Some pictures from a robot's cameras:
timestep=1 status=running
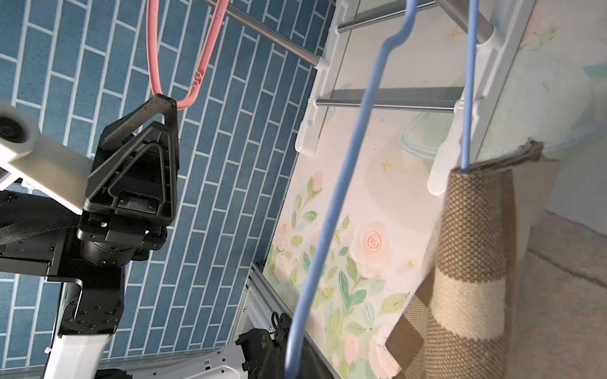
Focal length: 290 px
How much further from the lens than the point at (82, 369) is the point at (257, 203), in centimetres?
49.4 centimetres
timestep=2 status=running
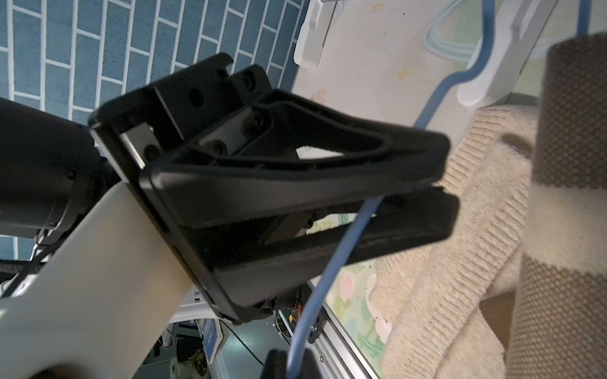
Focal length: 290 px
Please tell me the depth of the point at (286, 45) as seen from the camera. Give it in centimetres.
67.4 centimetres
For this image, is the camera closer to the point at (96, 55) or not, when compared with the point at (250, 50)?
yes
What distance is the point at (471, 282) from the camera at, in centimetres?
30.8 centimetres
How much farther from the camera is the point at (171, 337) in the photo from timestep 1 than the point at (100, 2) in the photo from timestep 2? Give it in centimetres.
31.6 centimetres
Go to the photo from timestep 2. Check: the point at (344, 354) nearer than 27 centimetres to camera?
no
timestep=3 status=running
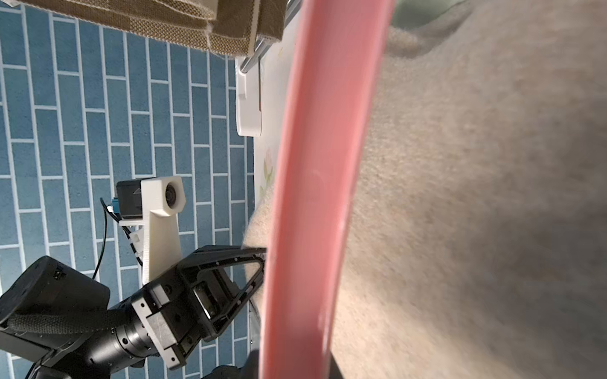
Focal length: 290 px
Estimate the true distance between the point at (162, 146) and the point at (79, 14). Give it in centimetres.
43.8 centimetres
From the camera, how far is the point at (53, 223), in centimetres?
54.0 centimetres
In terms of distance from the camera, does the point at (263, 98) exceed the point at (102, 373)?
yes
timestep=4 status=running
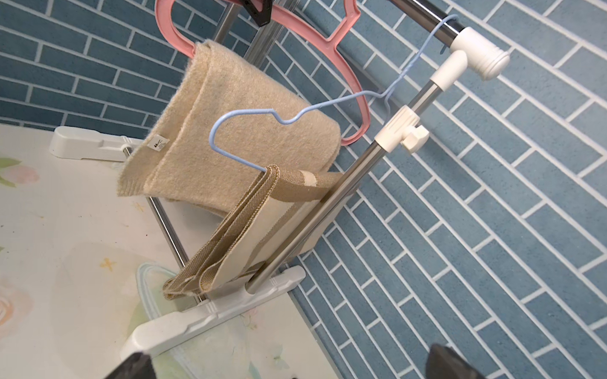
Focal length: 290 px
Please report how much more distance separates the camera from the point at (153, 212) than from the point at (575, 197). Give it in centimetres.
10.8 centimetres
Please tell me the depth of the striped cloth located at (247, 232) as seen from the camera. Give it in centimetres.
32.7 centimetres
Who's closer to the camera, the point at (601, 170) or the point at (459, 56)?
the point at (459, 56)
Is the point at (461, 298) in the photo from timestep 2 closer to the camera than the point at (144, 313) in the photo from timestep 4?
yes
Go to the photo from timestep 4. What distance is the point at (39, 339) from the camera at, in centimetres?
30.6 centimetres
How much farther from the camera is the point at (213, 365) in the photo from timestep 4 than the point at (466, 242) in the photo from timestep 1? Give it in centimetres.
28.7 centimetres
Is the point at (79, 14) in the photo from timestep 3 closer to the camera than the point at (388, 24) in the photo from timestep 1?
yes
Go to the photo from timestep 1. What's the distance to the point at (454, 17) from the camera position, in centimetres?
33.0 centimetres
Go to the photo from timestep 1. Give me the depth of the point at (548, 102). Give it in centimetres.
36.8 centimetres
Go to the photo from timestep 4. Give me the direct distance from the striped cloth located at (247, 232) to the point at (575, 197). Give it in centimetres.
46.5 centimetres
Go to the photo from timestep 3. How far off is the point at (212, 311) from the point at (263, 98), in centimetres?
41.1 centimetres
